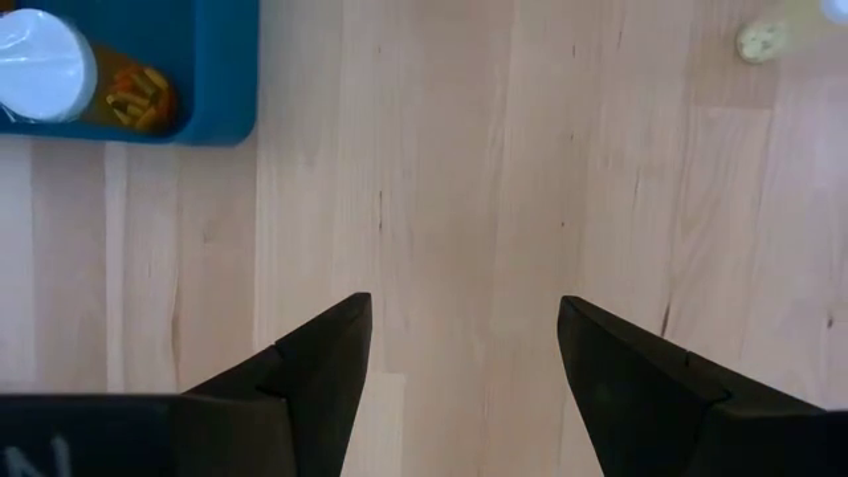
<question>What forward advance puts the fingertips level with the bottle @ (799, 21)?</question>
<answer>11.5cm</answer>
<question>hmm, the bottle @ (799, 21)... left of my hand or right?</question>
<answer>right</answer>
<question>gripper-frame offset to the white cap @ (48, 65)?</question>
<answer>left: 17.2cm; up: 6.5cm; forward: 9.9cm</answer>
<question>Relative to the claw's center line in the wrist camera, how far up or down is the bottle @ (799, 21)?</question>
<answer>up: 8.3cm</answer>
